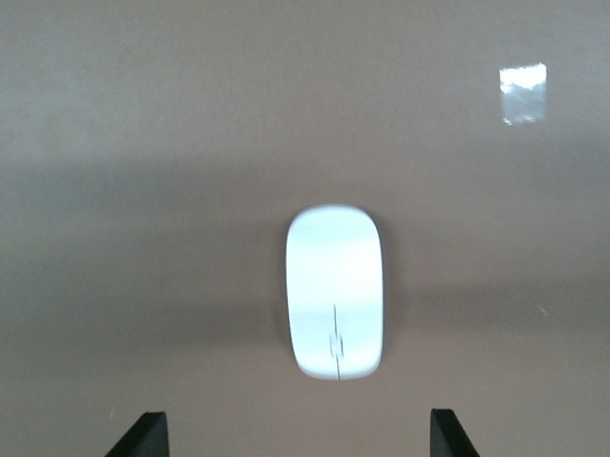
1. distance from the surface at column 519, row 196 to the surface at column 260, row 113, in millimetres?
The Euclidean distance from the surface at column 519, row 196 to the surface at column 260, row 113 measures 163 mm.
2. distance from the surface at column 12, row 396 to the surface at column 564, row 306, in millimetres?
The Euclidean distance from the surface at column 12, row 396 to the surface at column 564, row 306 measures 391 mm.
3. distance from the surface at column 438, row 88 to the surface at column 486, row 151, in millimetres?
The Euclidean distance from the surface at column 438, row 88 to the surface at column 486, row 151 measures 47 mm.
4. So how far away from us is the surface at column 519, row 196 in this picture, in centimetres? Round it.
The surface at column 519, row 196 is at a depth of 26 cm.
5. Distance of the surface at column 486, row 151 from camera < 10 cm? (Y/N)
N
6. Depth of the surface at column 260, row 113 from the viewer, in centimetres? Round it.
The surface at column 260, row 113 has a depth from the camera of 27 cm.
